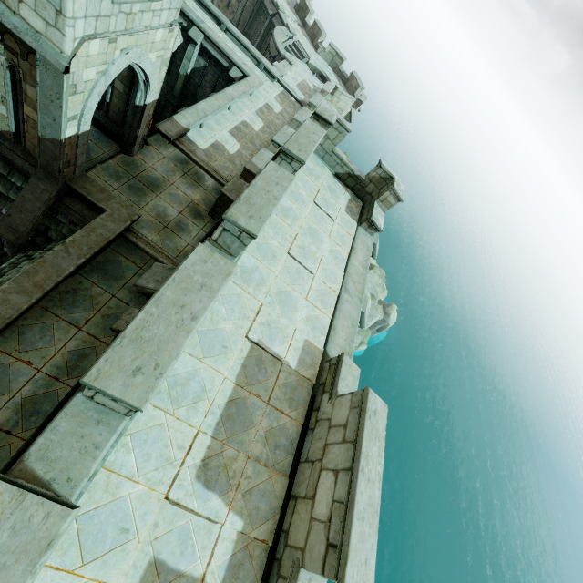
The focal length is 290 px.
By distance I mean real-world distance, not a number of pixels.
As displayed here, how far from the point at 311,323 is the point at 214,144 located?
12472 millimetres

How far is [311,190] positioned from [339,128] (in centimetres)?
237

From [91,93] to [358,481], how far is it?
9.94m

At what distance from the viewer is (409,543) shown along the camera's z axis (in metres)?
46.0

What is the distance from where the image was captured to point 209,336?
4996mm

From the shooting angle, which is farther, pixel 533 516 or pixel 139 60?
pixel 533 516

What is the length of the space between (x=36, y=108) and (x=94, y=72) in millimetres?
1679

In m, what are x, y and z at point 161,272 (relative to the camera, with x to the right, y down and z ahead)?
(-2.22, -0.32, 4.99)

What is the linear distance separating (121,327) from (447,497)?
203ft

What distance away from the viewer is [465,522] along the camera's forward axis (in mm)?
48312

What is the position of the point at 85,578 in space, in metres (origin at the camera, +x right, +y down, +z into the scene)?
(-2.15, 3.00, 3.04)

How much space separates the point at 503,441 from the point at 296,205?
88.7 metres

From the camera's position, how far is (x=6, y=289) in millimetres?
6867

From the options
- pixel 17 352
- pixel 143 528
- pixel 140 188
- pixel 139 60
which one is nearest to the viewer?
pixel 143 528

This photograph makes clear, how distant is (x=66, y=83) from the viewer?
6426 mm

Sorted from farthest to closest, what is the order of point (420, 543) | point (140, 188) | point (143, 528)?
point (420, 543), point (140, 188), point (143, 528)

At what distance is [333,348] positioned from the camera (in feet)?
21.8

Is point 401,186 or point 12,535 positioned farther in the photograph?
point 401,186

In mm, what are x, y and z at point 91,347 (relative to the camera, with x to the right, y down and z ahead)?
(-5450, 1527, 7945)

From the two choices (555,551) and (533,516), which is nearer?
(533,516)

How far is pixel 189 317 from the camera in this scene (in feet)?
11.4

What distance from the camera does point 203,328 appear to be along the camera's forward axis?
16.4ft

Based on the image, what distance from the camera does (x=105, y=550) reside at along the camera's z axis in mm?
3213
